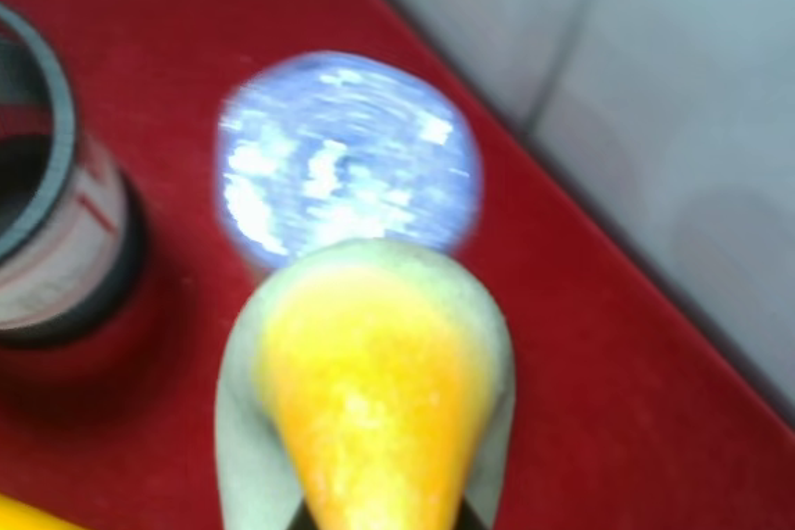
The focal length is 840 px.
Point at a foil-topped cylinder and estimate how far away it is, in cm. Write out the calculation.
Position in the image: (348, 151)
Edge pixels: (217, 169), (471, 142)
Size in pixels = sqrt((471 - 217)^2 + (169 - 142)^2) = 255 px
Real size ≈ 6.4 cm
Distance = focal length * real size / size in pixels = 840 * 6.4 / 255 = 21.1 cm
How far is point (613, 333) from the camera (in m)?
0.315
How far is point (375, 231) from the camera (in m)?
0.203
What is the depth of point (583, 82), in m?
0.295
